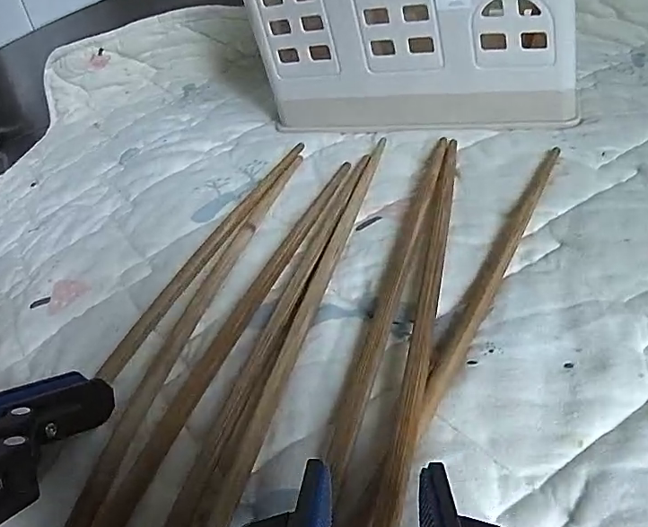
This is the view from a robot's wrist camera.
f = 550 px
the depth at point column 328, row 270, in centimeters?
roughly 22.9 centimeters
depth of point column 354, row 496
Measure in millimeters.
roughly 149 millimeters
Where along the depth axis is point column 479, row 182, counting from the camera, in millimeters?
roughly 260 millimeters
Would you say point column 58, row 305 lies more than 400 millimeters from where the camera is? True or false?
false
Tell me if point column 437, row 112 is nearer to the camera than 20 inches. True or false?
true
